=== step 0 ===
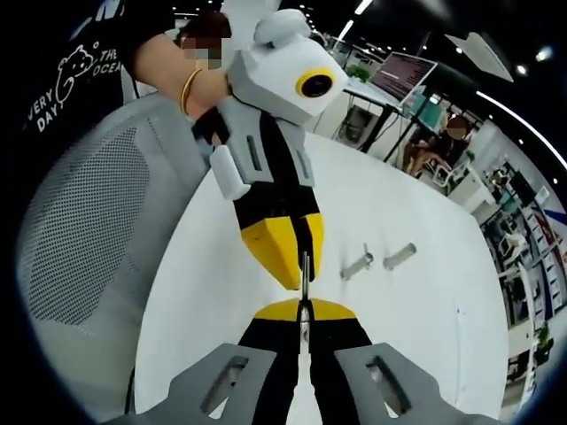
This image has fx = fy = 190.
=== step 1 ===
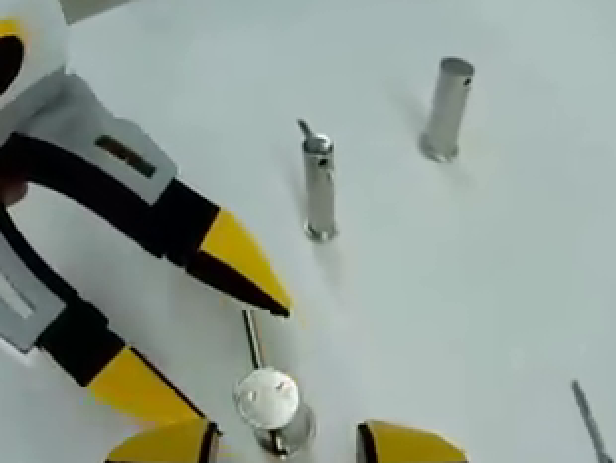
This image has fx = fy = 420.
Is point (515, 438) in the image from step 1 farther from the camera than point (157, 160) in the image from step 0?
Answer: no
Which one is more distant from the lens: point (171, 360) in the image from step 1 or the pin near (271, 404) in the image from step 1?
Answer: point (171, 360) in the image from step 1
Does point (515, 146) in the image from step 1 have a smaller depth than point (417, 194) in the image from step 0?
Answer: yes
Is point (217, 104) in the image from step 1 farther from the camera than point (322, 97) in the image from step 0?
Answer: yes
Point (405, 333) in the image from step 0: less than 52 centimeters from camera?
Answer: yes
